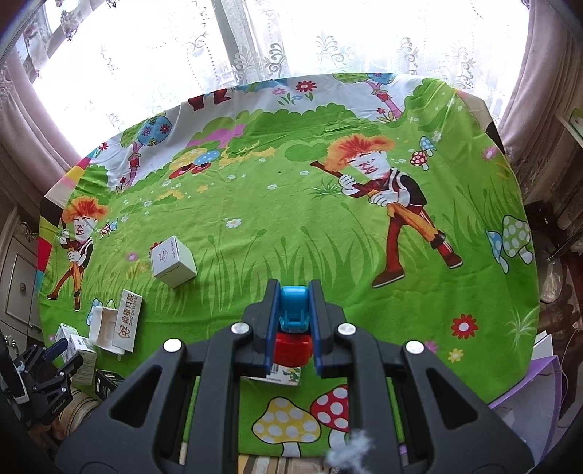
Prompt: Give me the range from the camera to pixel column 289, row 135. Use centimetres. Leave out the unit.
Response: 38.9

Prompt: Which is nearer to us in this shot, pixel column 393, row 199 or pixel column 330, row 338?
Response: pixel column 330, row 338

Prompt: Tell me the distance between the camera and pixel column 439, row 199. Use centimetres. Leave out the unit.
Response: 25.9

Prompt: Distance from camera to pixel column 262, row 120: does it exceed 60 cm?
Response: no

Prompt: How far is pixel column 319, row 60 from where the picture was taken (centimetres)? Leave out the unit.
Response: 43.0

Prompt: Work out how far pixel column 161, row 269 is from the camera's viewpoint. Use centimetres. Leave out the unit.
Response: 21.7

Prompt: Measure pixel column 393, row 199 to pixel column 330, row 338, straight line. Use centimetres. Leave out the unit.
Response: 24.5

